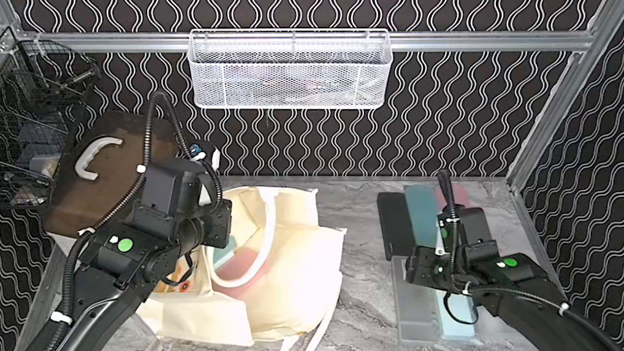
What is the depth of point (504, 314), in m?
0.57
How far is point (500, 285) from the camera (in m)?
0.57
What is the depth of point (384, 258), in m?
1.07
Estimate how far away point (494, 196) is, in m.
1.19
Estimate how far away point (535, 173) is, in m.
1.19
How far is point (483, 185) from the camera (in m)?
1.22
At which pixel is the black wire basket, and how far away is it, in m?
(13, 147), 0.947 m
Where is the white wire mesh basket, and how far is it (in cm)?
(224, 68), 86.4 cm
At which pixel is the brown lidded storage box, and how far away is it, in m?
(107, 154), 1.013 m
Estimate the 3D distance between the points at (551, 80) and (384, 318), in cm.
66.2
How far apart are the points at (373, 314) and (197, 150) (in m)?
0.57
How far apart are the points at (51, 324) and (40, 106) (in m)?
0.66
